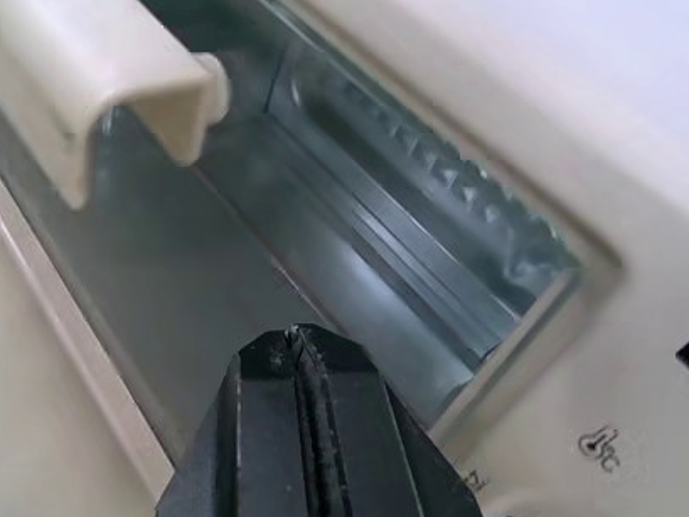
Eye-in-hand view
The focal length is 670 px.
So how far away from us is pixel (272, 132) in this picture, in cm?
~32.0 cm
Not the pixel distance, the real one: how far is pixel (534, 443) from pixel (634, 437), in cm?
~1.5 cm
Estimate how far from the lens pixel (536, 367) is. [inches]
~4.2 in
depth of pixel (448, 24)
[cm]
~10.6 cm
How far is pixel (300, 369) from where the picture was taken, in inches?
~3.3 in
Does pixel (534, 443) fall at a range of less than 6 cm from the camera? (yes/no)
no
